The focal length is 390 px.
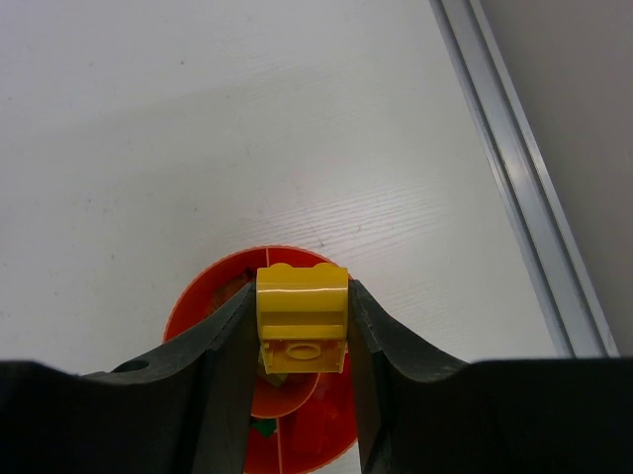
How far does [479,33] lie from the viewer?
0.419 metres

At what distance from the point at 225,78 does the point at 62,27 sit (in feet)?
0.590

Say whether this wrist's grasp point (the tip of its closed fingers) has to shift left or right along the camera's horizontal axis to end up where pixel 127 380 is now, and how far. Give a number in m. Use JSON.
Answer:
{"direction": "left", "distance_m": 0.024}

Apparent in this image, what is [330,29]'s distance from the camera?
0.399 meters

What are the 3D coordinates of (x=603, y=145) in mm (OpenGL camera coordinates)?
(256, 85, -346)

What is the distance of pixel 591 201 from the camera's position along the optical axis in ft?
1.203

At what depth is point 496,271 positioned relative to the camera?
1.178 feet

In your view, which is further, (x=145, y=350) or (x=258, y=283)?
(x=145, y=350)

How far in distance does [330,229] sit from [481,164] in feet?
0.523

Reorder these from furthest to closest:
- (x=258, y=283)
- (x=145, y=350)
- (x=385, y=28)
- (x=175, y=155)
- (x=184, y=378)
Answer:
(x=385, y=28) > (x=175, y=155) > (x=145, y=350) > (x=258, y=283) > (x=184, y=378)

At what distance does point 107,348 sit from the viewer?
0.346 meters

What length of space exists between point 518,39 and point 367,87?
0.566 ft

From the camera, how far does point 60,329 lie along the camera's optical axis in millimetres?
349

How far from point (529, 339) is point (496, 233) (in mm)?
100

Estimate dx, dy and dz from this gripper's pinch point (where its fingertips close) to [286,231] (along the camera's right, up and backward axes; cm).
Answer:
(-2.5, 2.7, -21.5)

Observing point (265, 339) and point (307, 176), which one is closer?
point (265, 339)

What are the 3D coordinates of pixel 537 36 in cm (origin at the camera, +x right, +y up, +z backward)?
(21.9, 20.4, -38.7)

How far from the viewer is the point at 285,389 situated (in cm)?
25.6

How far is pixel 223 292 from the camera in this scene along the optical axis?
11.26 inches

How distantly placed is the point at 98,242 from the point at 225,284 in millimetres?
159

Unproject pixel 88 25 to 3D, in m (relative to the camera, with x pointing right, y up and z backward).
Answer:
(-0.238, 0.222, -0.399)

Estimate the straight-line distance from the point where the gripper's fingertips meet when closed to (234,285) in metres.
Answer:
0.151

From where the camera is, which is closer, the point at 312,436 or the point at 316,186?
the point at 312,436

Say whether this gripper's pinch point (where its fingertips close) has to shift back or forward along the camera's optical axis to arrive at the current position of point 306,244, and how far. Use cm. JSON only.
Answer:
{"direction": "forward", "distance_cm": 21.3}

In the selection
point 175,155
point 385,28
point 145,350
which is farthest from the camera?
point 385,28

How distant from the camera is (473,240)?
36.4cm

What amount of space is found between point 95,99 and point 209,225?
6.92 inches
